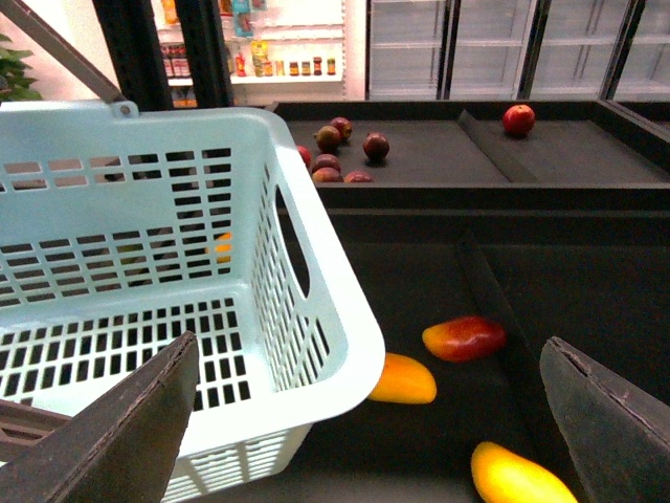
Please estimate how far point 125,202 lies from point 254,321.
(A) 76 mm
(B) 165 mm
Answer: B
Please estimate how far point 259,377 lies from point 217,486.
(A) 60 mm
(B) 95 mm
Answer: B
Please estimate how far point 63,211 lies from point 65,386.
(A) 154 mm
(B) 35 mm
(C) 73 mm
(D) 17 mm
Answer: A
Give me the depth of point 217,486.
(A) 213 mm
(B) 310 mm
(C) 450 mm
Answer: B
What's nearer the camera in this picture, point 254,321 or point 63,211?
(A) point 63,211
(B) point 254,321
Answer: A
